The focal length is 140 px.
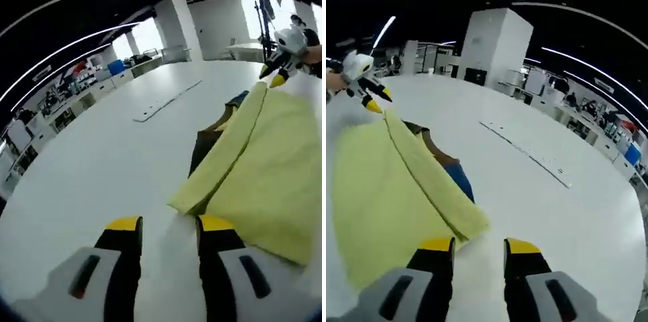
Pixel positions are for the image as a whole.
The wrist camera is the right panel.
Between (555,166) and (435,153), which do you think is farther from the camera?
(555,166)

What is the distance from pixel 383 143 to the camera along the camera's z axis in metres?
0.212

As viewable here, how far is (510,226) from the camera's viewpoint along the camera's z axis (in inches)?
6.57

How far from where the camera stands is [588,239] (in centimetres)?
17.3

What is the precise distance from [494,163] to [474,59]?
2922 mm

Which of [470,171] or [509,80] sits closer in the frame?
[470,171]

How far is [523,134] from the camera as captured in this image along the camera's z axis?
413 mm

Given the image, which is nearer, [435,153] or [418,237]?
[418,237]

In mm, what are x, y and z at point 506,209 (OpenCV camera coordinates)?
(27, 67, 187)

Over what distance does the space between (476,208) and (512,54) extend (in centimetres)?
306.5

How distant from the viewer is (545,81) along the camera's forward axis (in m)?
1.832

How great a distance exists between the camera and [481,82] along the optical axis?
2319 millimetres

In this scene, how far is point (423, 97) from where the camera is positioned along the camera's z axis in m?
0.496

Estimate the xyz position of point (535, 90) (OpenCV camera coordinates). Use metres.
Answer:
(0.778, -1.123, 1.950)

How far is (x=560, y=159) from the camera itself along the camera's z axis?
36.7 centimetres

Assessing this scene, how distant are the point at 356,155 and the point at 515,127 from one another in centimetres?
43.0

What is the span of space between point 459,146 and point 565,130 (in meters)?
0.621

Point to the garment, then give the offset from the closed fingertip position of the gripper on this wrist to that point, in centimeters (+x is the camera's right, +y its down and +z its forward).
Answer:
[382,194], offset (-13.0, -2.5, 1.3)

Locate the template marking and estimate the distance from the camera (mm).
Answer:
(527, 153), 329 mm
